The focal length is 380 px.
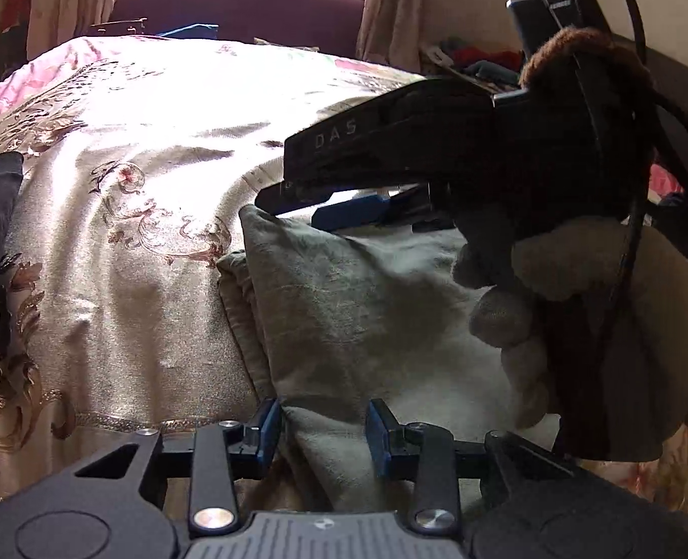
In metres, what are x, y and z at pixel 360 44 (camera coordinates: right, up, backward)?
(0.108, 1.290, -1.767)

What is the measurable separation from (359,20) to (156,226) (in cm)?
205.9

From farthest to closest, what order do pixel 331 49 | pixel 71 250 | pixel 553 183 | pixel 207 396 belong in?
pixel 331 49
pixel 71 250
pixel 207 396
pixel 553 183

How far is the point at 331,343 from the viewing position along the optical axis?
0.163 m

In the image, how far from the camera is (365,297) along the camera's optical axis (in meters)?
0.190

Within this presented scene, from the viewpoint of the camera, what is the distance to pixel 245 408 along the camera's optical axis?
0.162m

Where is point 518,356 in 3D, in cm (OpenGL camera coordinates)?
(6.4, -2.7, -12.5)

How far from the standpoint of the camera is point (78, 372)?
14.9 centimetres

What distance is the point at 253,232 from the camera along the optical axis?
0.614 ft

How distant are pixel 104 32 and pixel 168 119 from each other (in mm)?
1604

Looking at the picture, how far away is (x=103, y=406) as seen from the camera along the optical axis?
0.146 m

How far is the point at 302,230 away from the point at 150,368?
0.363 ft

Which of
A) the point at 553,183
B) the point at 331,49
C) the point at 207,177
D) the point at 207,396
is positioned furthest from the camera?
the point at 331,49

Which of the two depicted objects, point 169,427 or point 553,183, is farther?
point 169,427

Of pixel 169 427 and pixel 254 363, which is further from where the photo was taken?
pixel 254 363

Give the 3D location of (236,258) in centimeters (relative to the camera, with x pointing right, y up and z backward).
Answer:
(-5.8, 1.2, -20.0)

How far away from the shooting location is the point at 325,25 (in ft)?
5.590

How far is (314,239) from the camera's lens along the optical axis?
0.208 meters

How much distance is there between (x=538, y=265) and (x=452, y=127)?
5.2 centimetres

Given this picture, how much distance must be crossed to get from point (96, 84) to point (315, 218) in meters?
0.560

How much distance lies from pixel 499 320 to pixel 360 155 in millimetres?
79

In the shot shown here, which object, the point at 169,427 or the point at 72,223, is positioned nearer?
the point at 169,427

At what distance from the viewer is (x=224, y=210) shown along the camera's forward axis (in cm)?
26.2
